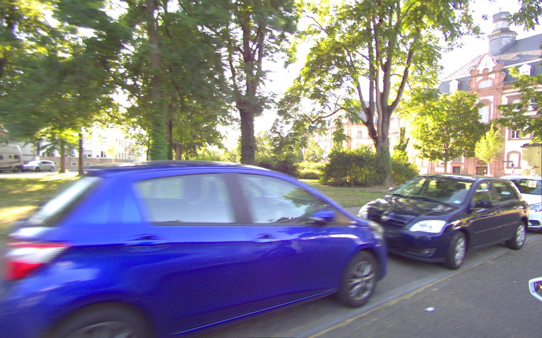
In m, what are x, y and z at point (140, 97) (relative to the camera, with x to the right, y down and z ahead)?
(-4.53, -2.42, 9.52)

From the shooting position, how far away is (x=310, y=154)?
7592 centimetres

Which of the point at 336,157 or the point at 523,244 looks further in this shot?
the point at 336,157

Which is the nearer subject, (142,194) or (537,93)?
(142,194)

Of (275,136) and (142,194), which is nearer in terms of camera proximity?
(142,194)

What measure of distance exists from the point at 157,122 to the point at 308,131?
51.7ft

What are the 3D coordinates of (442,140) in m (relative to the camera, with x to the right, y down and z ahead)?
(19.58, -3.45, 32.09)

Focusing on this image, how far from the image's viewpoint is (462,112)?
31485 millimetres

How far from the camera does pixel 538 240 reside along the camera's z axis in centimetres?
636

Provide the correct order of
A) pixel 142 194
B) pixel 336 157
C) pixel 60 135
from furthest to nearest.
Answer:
pixel 336 157 > pixel 60 135 > pixel 142 194

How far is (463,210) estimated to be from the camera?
4.62 meters

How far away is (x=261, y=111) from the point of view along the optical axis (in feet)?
47.3

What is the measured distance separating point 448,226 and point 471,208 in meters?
0.81

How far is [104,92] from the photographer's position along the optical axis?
7.01 meters

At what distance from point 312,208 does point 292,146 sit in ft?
65.5

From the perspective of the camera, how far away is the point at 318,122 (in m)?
21.6

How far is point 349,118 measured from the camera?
19625 mm

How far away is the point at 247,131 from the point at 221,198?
1444 centimetres

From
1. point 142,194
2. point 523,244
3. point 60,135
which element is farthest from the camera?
point 60,135

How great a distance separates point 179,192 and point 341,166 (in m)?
17.4

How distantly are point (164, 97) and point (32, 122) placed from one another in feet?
10.0

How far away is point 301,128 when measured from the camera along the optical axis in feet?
73.9

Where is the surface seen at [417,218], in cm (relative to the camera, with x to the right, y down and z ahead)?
(224, 71, 432)
